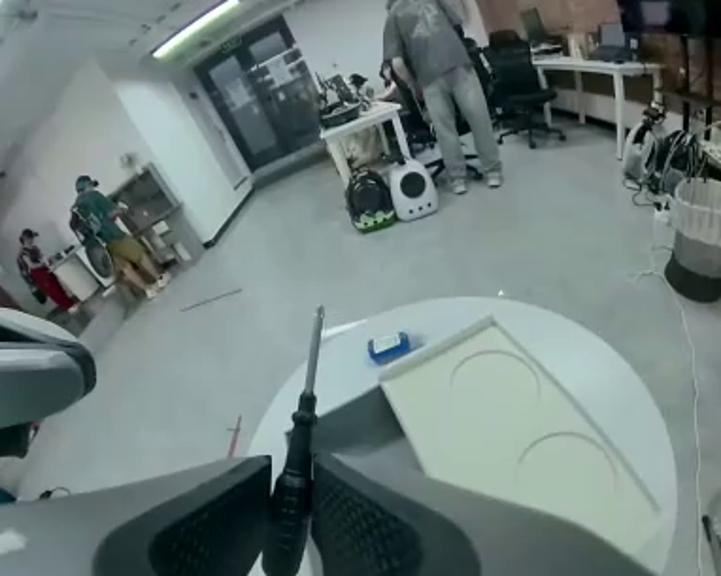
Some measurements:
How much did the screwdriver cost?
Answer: The photo can't tell me what the screwdriver cost.
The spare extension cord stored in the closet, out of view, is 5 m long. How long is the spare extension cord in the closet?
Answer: The spare extension cord is 5 m long.
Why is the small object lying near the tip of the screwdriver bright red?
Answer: It isn't red; the small object near the screwdriver's tip is blue with a pale label.
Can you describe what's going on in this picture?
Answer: A gripper holds a screwdriver over a round white table with a cream box and a small blue object on it, while people stand in the background of an office-like room.
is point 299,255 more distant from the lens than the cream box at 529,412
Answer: yes
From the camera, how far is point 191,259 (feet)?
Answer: about 10.1 feet
